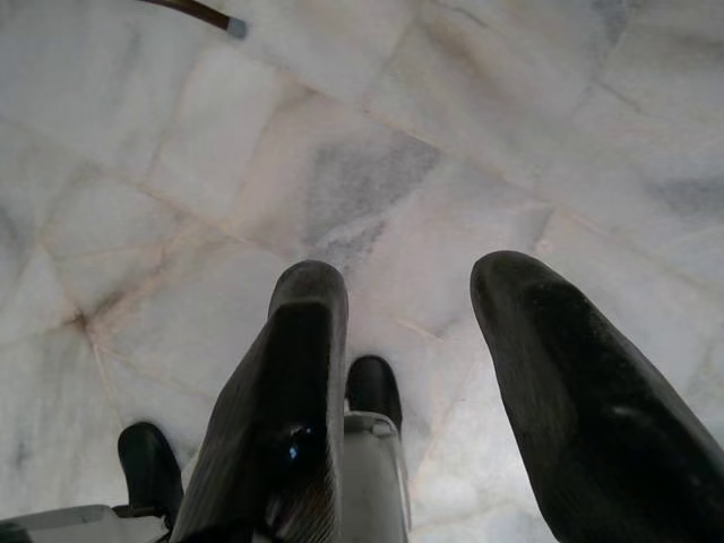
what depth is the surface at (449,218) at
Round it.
65 cm
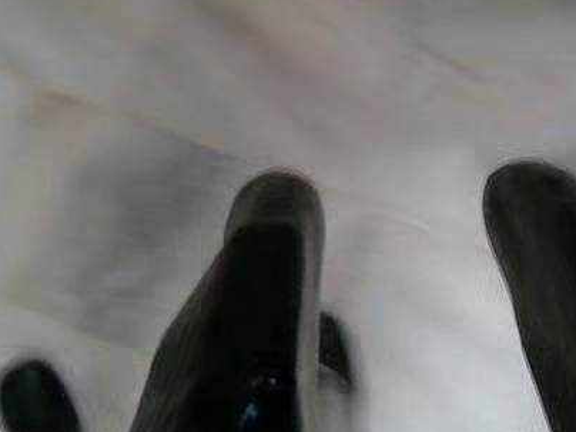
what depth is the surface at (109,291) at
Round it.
66 cm
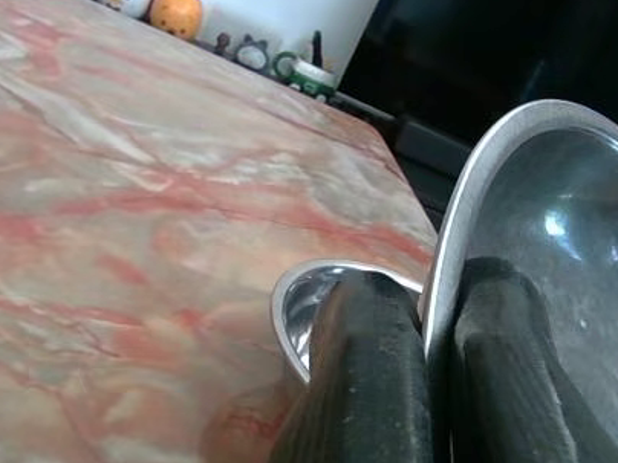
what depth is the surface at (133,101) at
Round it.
54 cm
